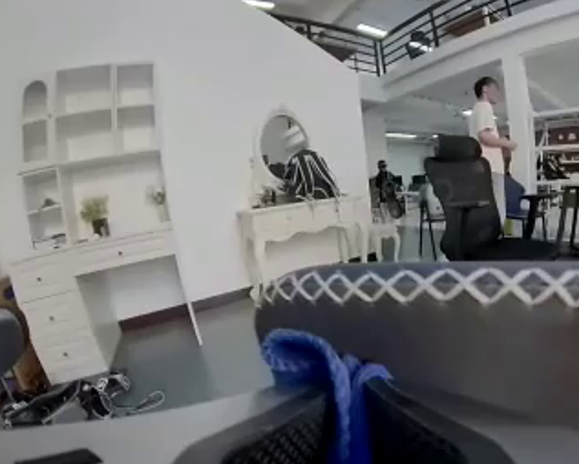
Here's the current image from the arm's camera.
deeper object, the point at (x=340, y=81) vs the point at (x=324, y=220) = The point at (x=340, y=81)
the point at (x=258, y=141) or the point at (x=260, y=380) nearer camera = The point at (x=260, y=380)
the point at (x=375, y=70) vs the point at (x=274, y=194) depth delta = 2.7 m
distance between the point at (x=274, y=194) and the point at (x=340, y=81) = 1.5 m
the point at (x=574, y=22) depth (from camera) = 1.5 m
the point at (x=260, y=380) to the point at (x=375, y=70) dist = 5.5 m
